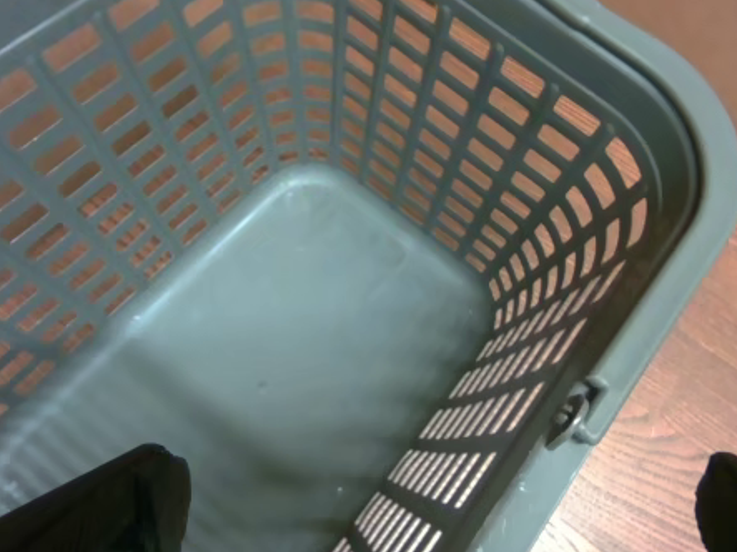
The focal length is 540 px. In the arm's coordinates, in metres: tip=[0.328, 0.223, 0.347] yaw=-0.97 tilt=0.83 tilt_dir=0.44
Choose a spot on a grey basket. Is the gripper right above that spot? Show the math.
Grey basket: pixel (320, 218)
Where the gripper would land: (357, 486)
Offset right in the image ~ -0.046 m
Offset up in the image ~ 0.216 m
Image right, in the arm's axes = (cos(yaw), sin(yaw)) = (cos(-0.97), sin(-0.97)) = (0.565, -0.825)
Image up, in the arm's axes = (-sin(yaw), cos(yaw)) = (0.825, 0.565)
Move = offset right * image right + offset up * image up = -0.046 * (0.565, -0.825) + 0.216 * (0.825, 0.565) = (0.152, 0.160) m
Target = tip + move = (0.328, 0.223) + (0.152, 0.160) = (0.480, 0.383) m
Length of the move = sqrt(0.152**2 + 0.160**2) = 0.221 m
Lined up (within 0.02 m)? 0.221 >= 0.02, so no
